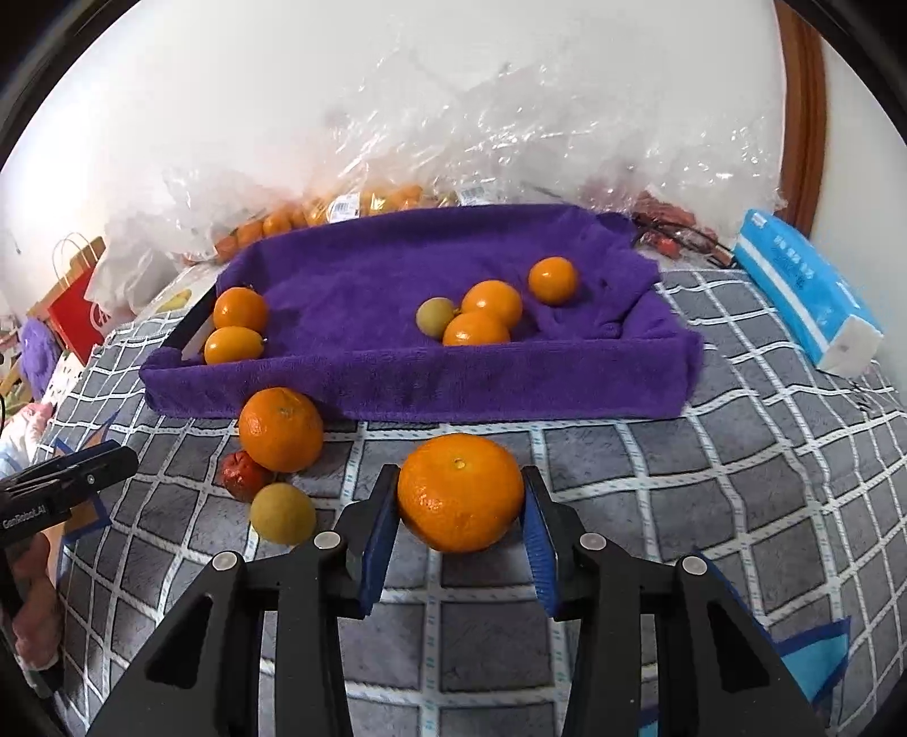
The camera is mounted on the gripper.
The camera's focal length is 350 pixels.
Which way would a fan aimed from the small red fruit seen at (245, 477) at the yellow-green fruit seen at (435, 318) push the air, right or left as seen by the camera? right
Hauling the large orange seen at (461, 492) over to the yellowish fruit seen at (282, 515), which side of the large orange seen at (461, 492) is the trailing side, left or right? right
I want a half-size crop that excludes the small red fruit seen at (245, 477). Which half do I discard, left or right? left
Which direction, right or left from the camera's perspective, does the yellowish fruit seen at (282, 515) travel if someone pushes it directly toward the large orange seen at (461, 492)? right
